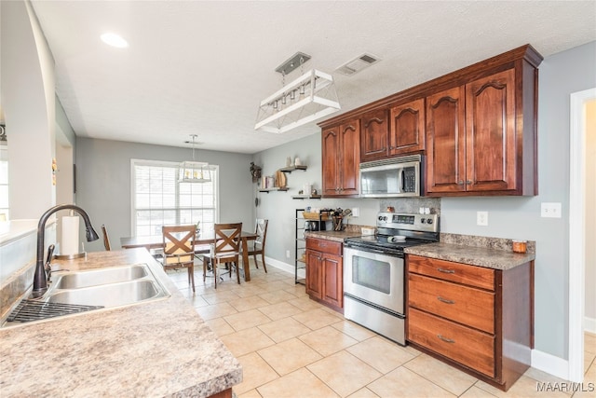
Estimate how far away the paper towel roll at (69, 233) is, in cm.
212.9
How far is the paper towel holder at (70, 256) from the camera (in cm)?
210.2
